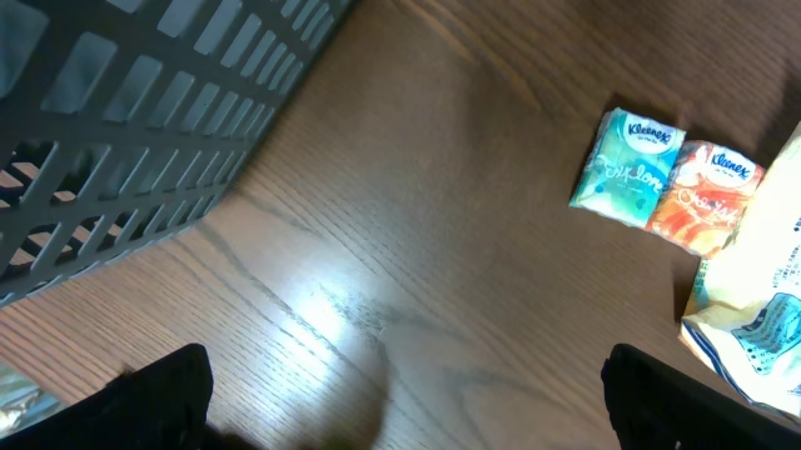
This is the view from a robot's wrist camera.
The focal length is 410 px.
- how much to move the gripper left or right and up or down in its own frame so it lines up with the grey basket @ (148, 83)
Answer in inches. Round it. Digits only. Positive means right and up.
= -4, 2
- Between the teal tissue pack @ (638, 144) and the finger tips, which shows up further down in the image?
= the finger tips
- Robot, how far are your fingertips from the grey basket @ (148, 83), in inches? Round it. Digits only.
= 6
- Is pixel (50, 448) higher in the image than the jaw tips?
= no
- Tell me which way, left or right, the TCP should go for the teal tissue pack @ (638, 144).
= right
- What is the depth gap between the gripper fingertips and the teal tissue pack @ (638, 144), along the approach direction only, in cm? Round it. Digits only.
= 21
